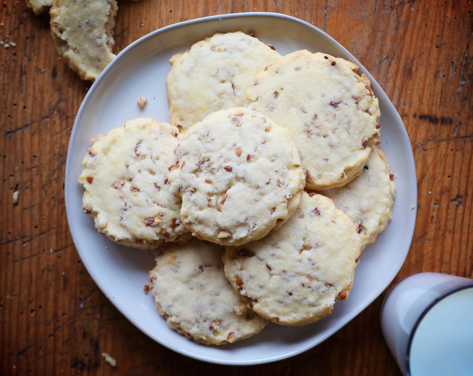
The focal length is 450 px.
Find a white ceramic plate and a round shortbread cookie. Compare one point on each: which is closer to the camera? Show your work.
White ceramic plate: at (136, 263), depth ~ 27.4 cm
Round shortbread cookie: at (320, 113), depth ~ 24.4 cm
Depths: 24.4 < 27.4
Closer to the camera: round shortbread cookie
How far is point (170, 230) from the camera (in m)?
0.25
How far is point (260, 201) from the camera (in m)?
0.22
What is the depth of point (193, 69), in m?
0.26
